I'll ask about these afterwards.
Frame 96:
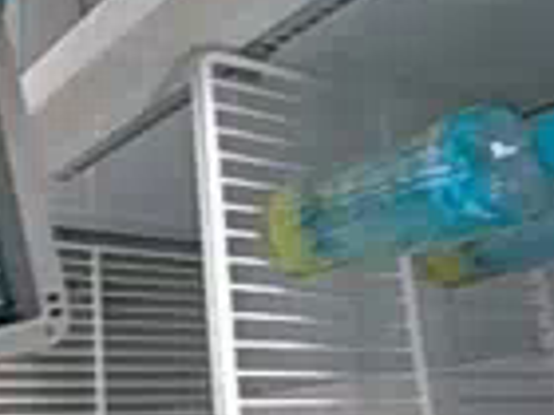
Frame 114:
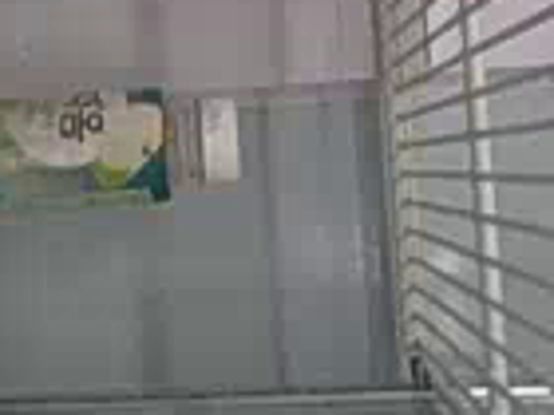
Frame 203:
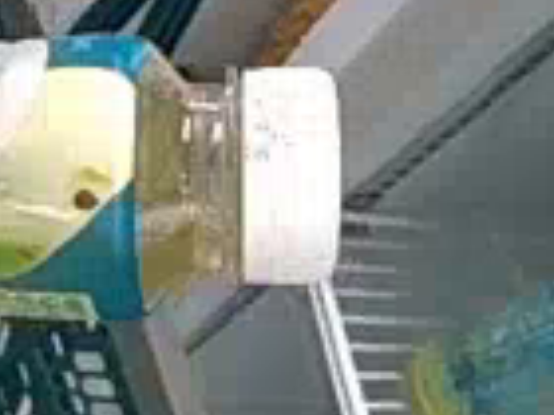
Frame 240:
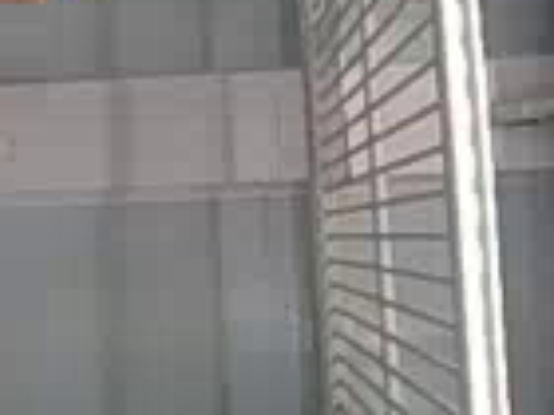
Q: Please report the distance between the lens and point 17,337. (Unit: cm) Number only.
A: 64.3
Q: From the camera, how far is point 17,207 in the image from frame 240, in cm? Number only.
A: 64.0
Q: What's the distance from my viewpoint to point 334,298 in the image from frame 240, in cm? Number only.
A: 63.6
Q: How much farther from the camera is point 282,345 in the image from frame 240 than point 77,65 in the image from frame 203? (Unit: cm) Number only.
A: 52.5
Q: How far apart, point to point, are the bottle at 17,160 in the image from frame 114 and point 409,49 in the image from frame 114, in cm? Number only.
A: 22.4
